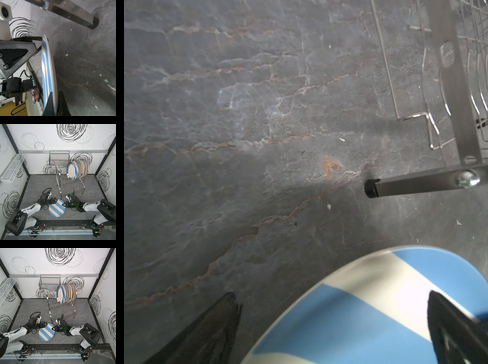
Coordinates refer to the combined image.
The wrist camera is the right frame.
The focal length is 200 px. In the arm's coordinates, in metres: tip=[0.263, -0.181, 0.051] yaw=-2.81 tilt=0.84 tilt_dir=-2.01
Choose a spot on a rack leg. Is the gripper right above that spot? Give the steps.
Rack leg: pixel (407, 184)
Where the gripper would land: (287, 276)
Error right in the image ≈ 0.074 m
Error up in the image ≈ 0.056 m
Image right, in the arm's axes = (cos(yaw), sin(yaw)) = (cos(-2.81), sin(-2.81)) = (-0.946, -0.326)
Image up, in the arm's axes = (-sin(yaw), cos(yaw)) = (0.326, -0.946)
Move = error right × image right + error up × image up = 0.074 × (-0.946, -0.326) + 0.056 × (0.326, -0.946) = (-0.052, -0.077) m
Goal = tip + move = (0.263, -0.181) + (-0.052, -0.077) = (0.211, -0.258) m
Distance to move = √((-0.052)² + (-0.077)²) = 0.093 m
Lined up (within 0.02 m)? 0.093 ≥ 0.02, so no
